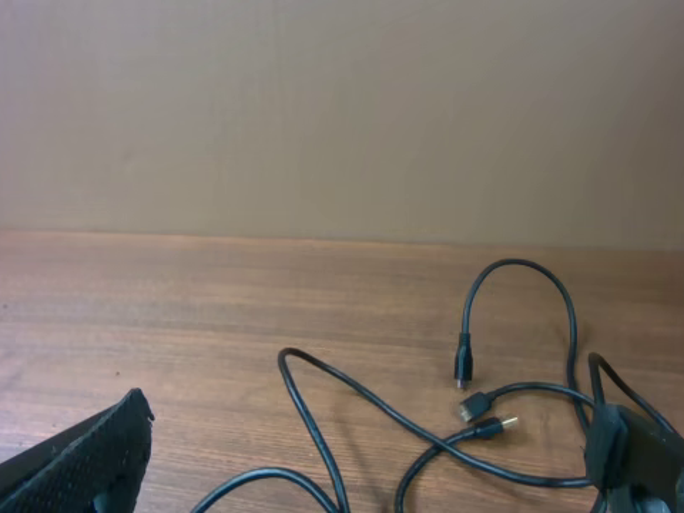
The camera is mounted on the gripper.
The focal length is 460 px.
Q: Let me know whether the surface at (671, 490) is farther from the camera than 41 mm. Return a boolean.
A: true
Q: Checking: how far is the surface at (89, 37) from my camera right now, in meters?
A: ~0.603 m
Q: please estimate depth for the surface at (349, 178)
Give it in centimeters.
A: ~61.4 cm
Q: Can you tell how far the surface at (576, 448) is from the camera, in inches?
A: ~12.0 in
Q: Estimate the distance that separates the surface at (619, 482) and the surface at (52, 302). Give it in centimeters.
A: ~58.2 cm
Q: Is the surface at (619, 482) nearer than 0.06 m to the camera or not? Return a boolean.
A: false
